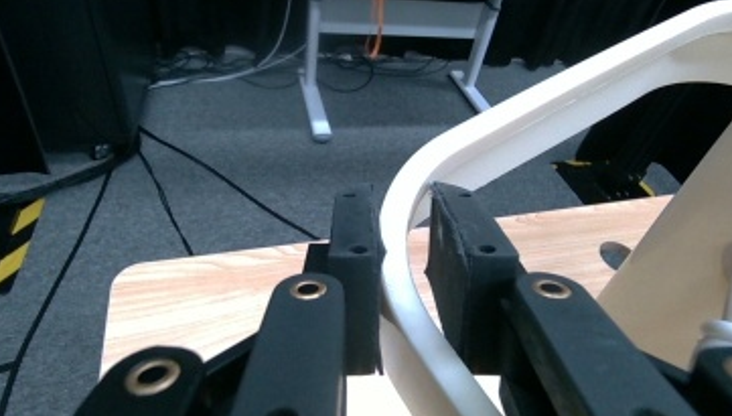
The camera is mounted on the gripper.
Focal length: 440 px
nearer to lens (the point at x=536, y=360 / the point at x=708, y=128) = The point at x=536, y=360.
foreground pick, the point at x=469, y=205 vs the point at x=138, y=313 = The point at x=469, y=205.
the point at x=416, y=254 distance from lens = 47.6cm.
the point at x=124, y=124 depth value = 130.3cm.
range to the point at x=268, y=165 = 147.6cm.
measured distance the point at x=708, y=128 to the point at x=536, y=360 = 176.8cm.
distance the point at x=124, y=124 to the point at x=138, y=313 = 110.8cm.
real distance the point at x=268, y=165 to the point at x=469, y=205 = 143.3cm.
